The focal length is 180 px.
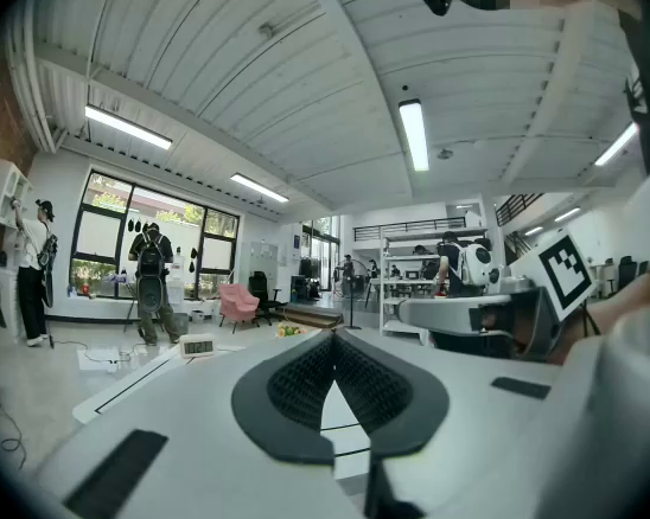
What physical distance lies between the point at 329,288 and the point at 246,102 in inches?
218.90

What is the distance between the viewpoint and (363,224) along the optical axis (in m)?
5.981

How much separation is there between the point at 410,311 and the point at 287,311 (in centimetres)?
437.8

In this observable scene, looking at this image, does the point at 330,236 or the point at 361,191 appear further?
the point at 330,236

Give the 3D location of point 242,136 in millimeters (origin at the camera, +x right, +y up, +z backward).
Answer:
(-1159, 1675, -2039)

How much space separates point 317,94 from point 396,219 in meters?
5.737

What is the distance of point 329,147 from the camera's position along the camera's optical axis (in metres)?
2.285

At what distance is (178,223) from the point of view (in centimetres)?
318.4

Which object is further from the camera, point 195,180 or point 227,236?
point 227,236

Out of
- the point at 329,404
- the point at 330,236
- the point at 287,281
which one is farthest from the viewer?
the point at 330,236

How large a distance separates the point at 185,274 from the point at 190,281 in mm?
187

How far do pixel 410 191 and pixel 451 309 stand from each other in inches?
140.24

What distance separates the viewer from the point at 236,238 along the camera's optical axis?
4403 millimetres

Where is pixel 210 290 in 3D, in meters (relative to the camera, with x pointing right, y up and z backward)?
(-2.685, -0.765, -3.828)

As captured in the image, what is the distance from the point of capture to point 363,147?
2231 mm

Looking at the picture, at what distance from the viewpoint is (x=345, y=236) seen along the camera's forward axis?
5901 millimetres

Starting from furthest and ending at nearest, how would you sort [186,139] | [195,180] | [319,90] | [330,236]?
[330,236] → [195,180] → [186,139] → [319,90]

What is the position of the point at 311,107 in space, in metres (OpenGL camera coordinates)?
(-0.168, 1.674, -1.583)

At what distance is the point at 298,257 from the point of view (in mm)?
5885

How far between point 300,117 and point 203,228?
330.5cm

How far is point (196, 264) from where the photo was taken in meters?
3.549

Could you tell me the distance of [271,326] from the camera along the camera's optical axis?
11.259 ft
